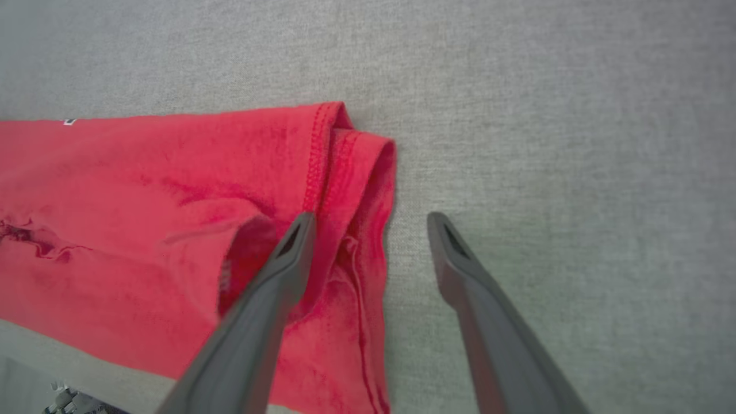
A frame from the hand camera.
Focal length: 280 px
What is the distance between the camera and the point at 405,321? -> I'd estimate 121 mm.
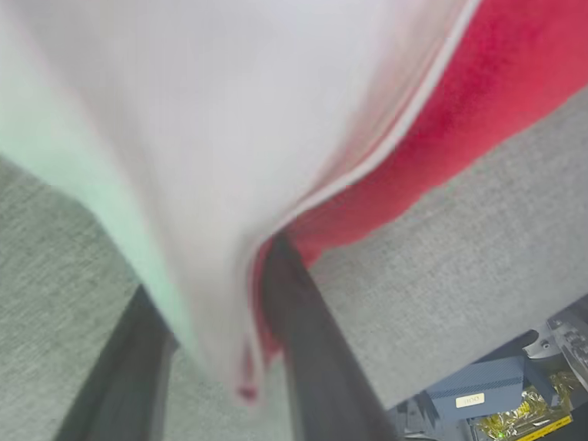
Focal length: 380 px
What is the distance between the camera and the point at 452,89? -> I'd estimate 90 mm.
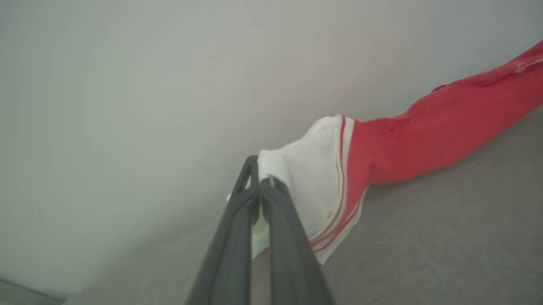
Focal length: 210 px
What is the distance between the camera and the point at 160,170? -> I'd estimate 384 mm.
